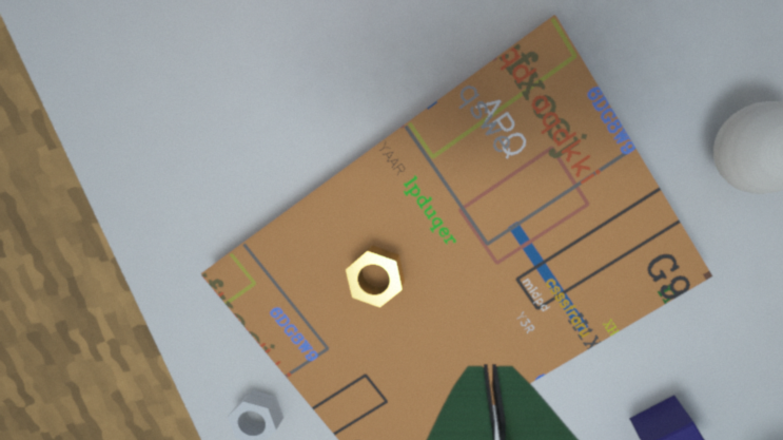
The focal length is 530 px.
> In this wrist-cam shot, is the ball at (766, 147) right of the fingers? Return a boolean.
True
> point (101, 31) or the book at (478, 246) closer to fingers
The book at (478, 246).
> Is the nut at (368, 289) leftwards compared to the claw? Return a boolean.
True
